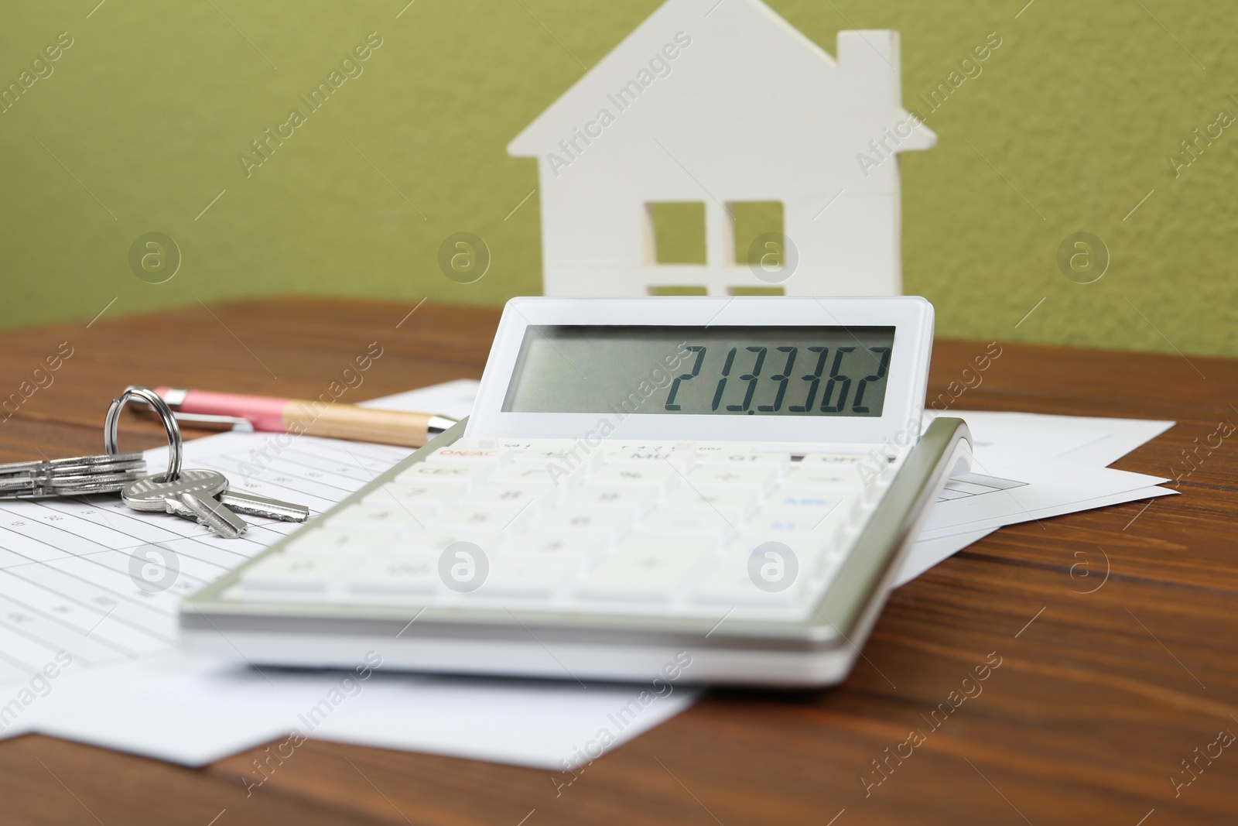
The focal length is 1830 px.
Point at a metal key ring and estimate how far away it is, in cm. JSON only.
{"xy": [162, 416], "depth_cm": 51.9}
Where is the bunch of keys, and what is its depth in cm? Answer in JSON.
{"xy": [191, 483], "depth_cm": 50.1}
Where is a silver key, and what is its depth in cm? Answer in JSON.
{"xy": [187, 499], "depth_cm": 48.3}
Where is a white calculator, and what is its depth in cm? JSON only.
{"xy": [627, 507], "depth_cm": 41.2}
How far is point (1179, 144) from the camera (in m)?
0.780
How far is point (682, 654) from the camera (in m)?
0.364
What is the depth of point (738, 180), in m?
0.618
